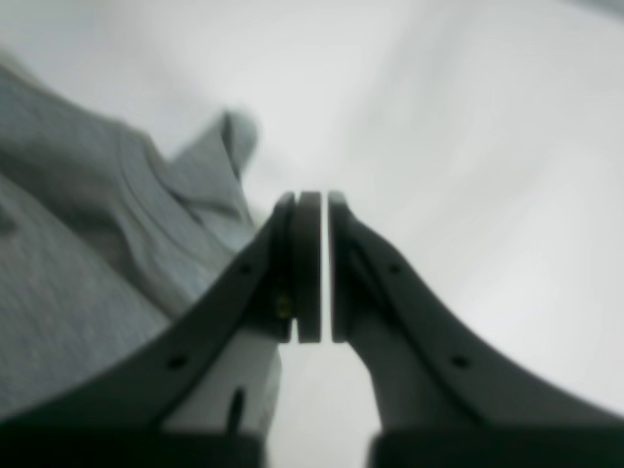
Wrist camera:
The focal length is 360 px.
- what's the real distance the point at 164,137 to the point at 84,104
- 75 millimetres
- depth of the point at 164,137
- 296 millimetres
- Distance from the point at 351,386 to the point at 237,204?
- 163 millimetres
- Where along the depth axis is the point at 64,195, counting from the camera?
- 273 millimetres
